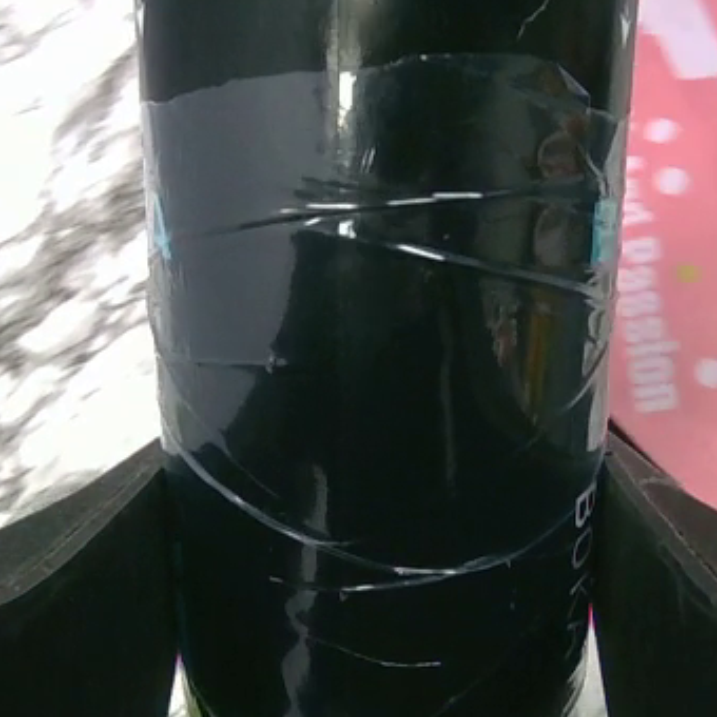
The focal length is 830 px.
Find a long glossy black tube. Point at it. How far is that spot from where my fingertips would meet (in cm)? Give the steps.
Where the fingertips would meet: pixel (393, 447), depth ≈ 14.9 cm
Long glossy black tube: pixel (389, 15), depth ≈ 8.3 cm
Forward = object depth - fingertip depth = 8.3 - 14.9 = -6.6 cm
Right of the fingertips ≈ 0.2 cm
Down from the fingertips ≈ -5.2 cm
Total distance = √(forward² + right² + down²) = √((-6.6)² + 0.2² + (-5.2)²) = 8.4 cm
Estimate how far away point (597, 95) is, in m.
0.093
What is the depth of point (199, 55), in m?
0.090
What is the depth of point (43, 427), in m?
0.363
